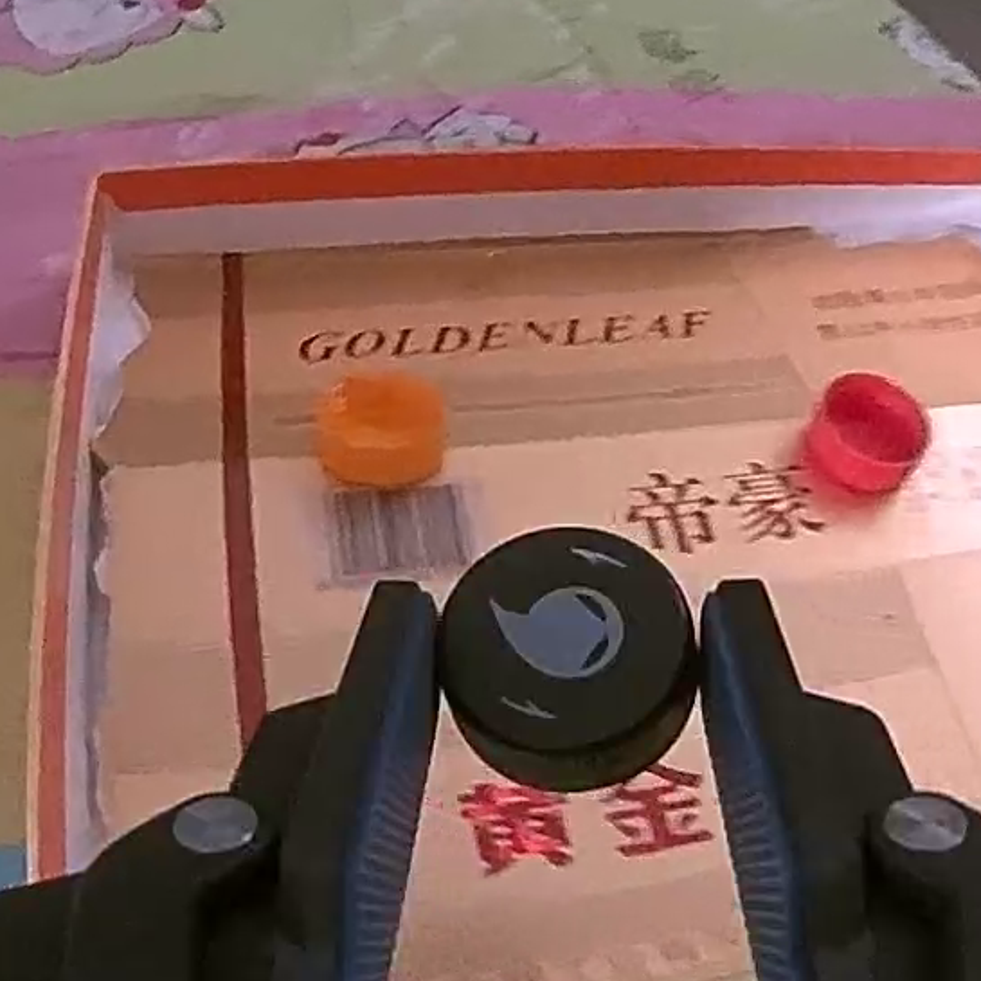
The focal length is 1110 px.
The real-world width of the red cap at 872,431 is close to 2.9 centimetres.
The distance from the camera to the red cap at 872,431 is 27.5 centimetres.
